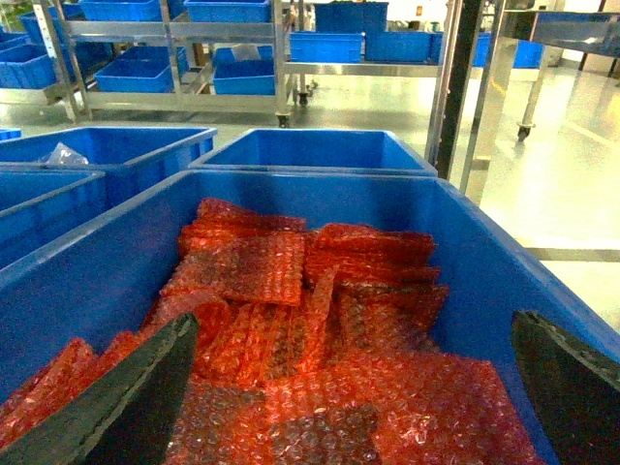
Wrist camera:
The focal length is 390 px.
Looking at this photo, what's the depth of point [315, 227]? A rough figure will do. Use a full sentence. From the viewpoint of this photo, point [315, 227] is 0.55 m away.
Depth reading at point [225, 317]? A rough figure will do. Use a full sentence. Relative to the camera, point [225, 317] sits at a depth of 0.33 m.
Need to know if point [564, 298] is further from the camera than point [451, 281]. Nope.
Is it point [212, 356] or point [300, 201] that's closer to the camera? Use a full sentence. Comparing how far point [212, 356] and point [300, 201] are from the camera, the nearer is point [212, 356].
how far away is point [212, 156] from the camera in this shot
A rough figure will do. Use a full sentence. The distance between the camera and point [212, 156] comes out to 0.62 m.
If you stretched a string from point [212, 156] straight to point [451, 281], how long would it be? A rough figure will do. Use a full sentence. Measured point to point, point [212, 156] and point [451, 281] are 0.42 m apart.
